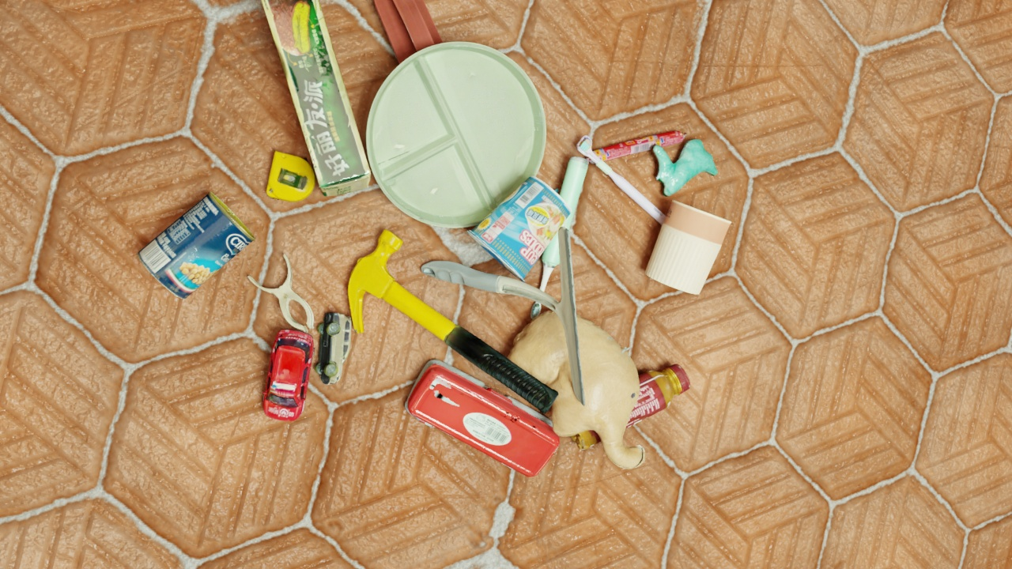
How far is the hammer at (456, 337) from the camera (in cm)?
89.9
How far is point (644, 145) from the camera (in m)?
0.982
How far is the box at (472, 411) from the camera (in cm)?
95.4
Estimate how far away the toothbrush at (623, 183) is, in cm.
98.2
